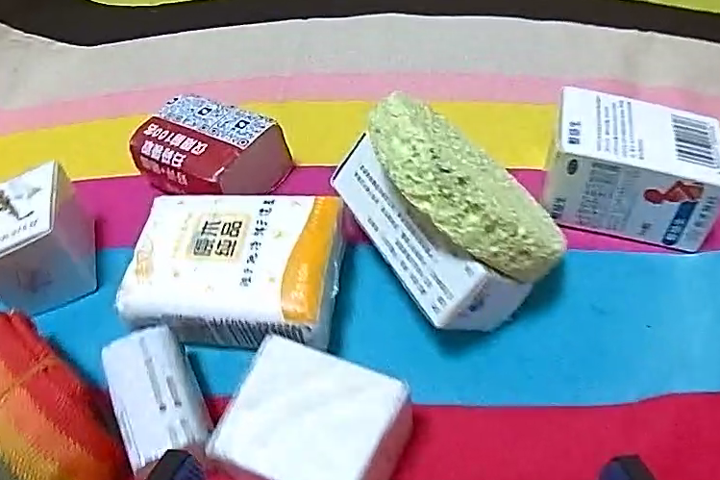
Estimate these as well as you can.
Input: If the blue-and-white carton at column 640, row 167 marks the destination, how far should the red box at column 209, row 141 travel left/right, up/down and forward/back as the camera sees it?
(a) left 15.8 centimeters, down 1.6 centimeters and back 2.7 centimeters
(b) right 15.8 centimeters, down 1.6 centimeters and back 2.7 centimeters
Output: (b) right 15.8 centimeters, down 1.6 centimeters and back 2.7 centimeters
Input: To get to the tissue pack, does the rainbow-striped pouch need to travel up or down in the frame?
(a) down
(b) up
Output: (b) up
Input: Looking at this image, is the striped cloth at column 698, row 326 placed to the right or the left of the tissue pack?
(a) left
(b) right
Output: (b) right
Input: Which direction on screen, down or up, brings the striped cloth at column 698, row 326 to the red box at column 209, row 141?
(a) down
(b) up
Output: (b) up
Input: To be placed on the green sponge, does the rainbow-striped pouch have to go down or up in the frame?
(a) up
(b) down
Output: (a) up
